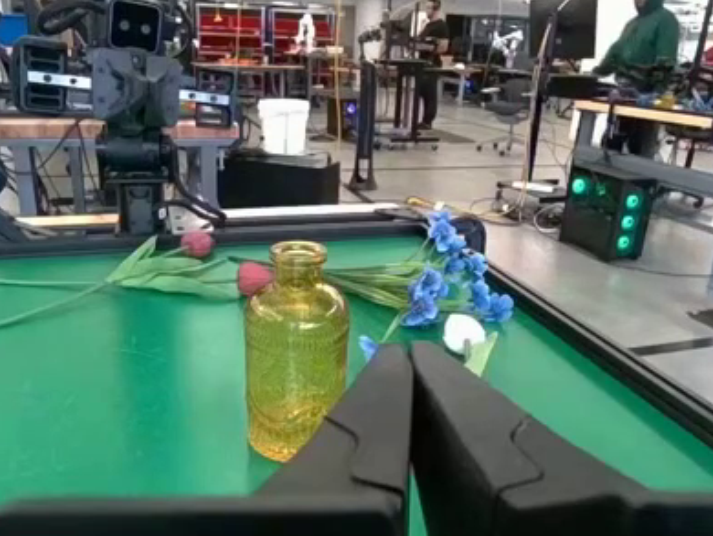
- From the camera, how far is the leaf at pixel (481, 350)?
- 488 mm from the camera.
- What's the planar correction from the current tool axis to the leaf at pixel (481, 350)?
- You'd move 105 mm to the right and 172 mm down.
